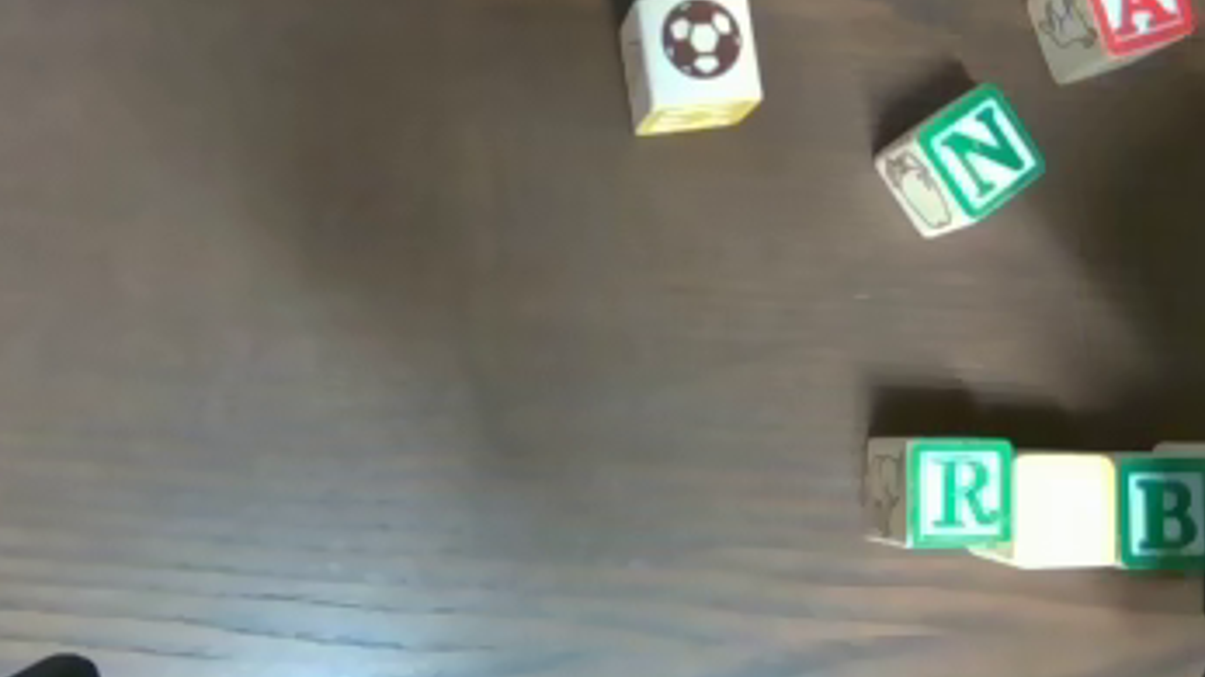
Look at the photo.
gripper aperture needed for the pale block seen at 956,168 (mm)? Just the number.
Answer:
39
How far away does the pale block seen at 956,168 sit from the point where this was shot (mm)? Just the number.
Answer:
305
